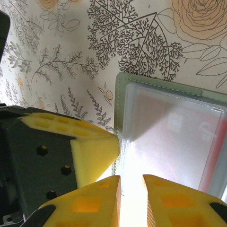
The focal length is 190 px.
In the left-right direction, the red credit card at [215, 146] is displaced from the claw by 0.04 m to the right.
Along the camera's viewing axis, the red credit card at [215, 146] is 0.09 m out.
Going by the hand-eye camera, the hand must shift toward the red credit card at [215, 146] up.
